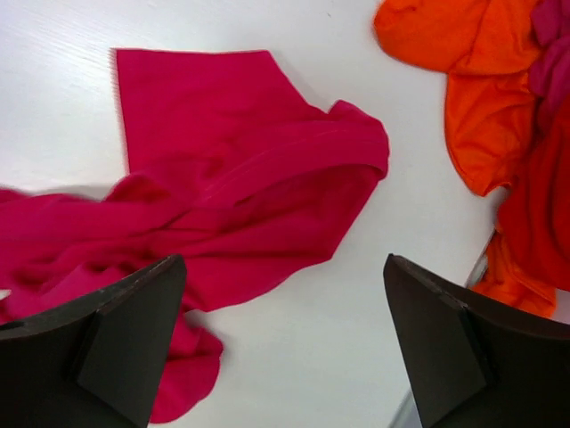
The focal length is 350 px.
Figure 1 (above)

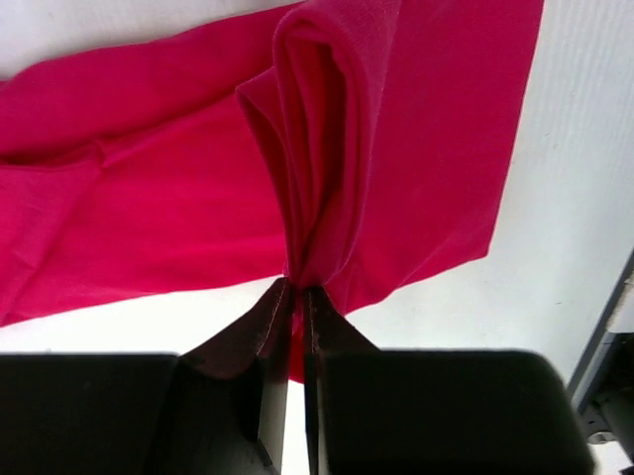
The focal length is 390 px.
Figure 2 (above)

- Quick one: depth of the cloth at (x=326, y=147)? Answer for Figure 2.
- From the lens, the cloth at (x=326, y=147) is about 5.3 inches away.
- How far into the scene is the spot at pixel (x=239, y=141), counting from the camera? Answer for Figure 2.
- Relative to the camera, the spot at pixel (x=239, y=141) sits at a depth of 9.1 inches.
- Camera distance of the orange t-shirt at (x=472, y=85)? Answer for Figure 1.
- The distance between the lens and the orange t-shirt at (x=472, y=85) is 13.6 inches.
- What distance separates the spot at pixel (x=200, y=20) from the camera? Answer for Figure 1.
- In camera coordinates, the spot at pixel (x=200, y=20) has a depth of 11.8 inches.
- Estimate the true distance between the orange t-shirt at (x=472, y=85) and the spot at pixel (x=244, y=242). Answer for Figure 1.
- Going straight from the orange t-shirt at (x=472, y=85) to the spot at pixel (x=244, y=242) covers 10.7 inches.
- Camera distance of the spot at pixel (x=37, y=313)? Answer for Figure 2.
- Seen from the camera, the spot at pixel (x=37, y=313) lies at a depth of 12.1 inches.
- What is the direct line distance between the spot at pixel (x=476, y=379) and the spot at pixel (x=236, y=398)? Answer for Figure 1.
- The distance from the spot at pixel (x=476, y=379) to the spot at pixel (x=236, y=398) is 14.3 inches.
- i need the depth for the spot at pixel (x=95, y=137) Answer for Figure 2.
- The z-distance from the camera to the spot at pixel (x=95, y=137) is 8.9 inches.
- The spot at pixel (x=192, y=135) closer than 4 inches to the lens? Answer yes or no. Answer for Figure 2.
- no
